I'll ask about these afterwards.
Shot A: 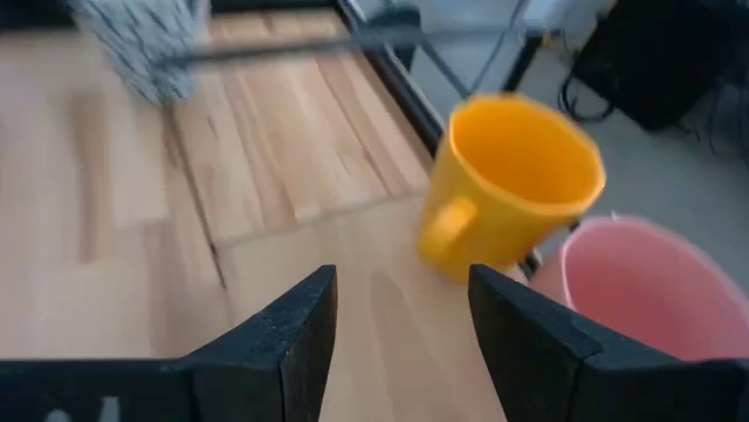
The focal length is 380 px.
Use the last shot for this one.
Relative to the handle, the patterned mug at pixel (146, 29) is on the left in the image.
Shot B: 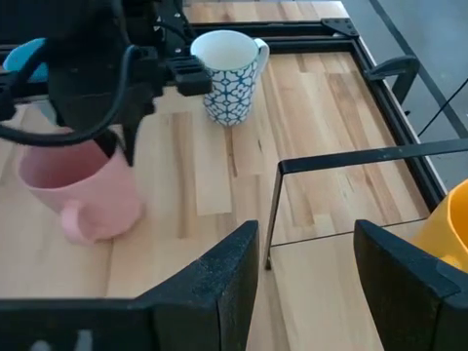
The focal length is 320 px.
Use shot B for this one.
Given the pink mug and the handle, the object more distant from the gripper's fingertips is the pink mug.
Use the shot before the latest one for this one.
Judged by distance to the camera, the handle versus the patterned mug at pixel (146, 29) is closer.
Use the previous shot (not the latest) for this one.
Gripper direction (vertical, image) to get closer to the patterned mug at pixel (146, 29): up.
